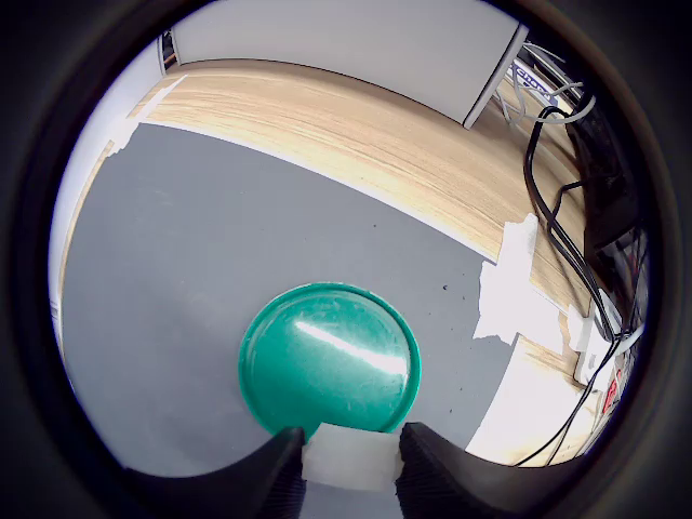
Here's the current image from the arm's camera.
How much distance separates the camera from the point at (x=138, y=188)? ~15.5 cm
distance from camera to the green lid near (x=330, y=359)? ~13.7 cm
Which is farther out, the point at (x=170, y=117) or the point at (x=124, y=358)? the point at (x=170, y=117)
